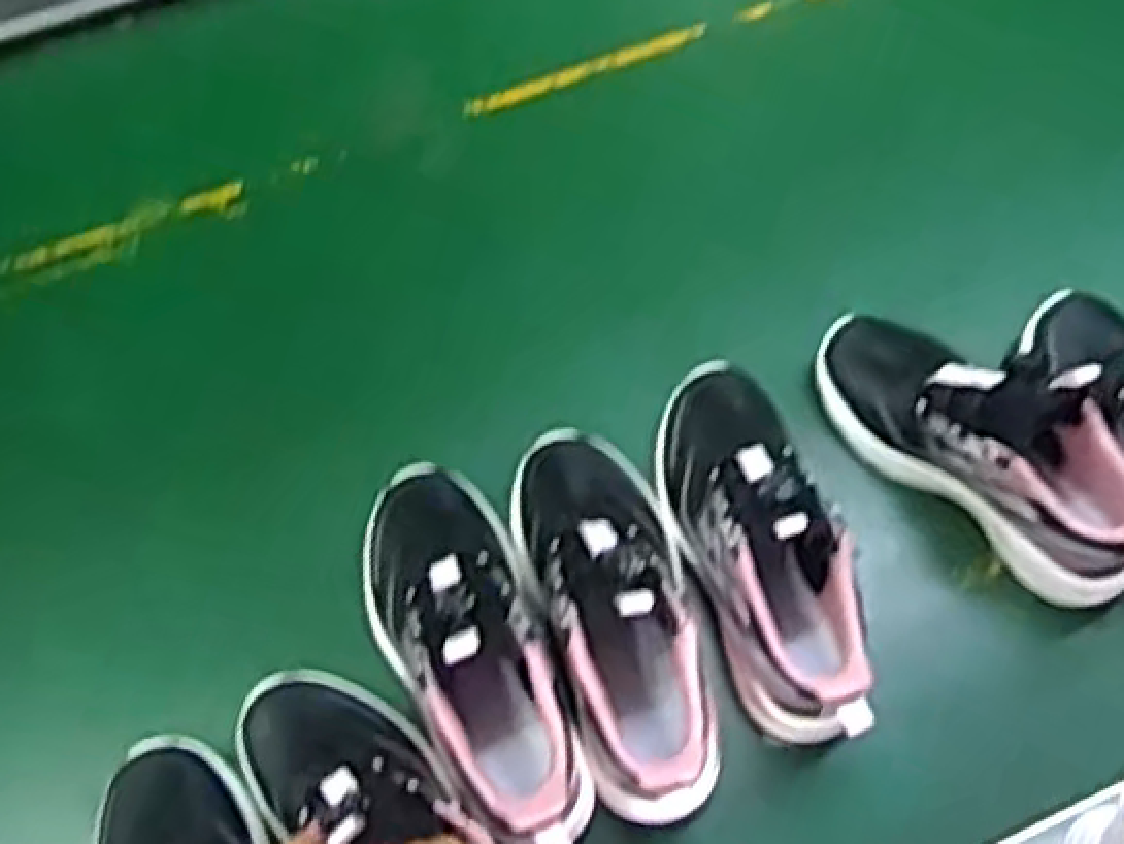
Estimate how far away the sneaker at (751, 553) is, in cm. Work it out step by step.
Edges: (698, 366), (844, 738)
Physical span across the line of sight ≈ 24.2 cm
Span in the image = √((844 - 698)² + (738 - 366)²) = 400 px
Focal length ≈ 1280 px
Distance from the camera = focal length × physical span / span in the image = 1280 × 24.2 / 400 = 77.4 cm
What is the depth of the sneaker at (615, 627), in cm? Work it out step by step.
Edges: (557, 428), (683, 822)
Physical span across the line of sight ≈ 24.2 cm
Span in the image = √((683 - 557)² + (822 - 428)²) = 414 px
Distance from the camera = focal length × physical span / span in the image = 1280 × 24.2 / 414 = 74.8 cm
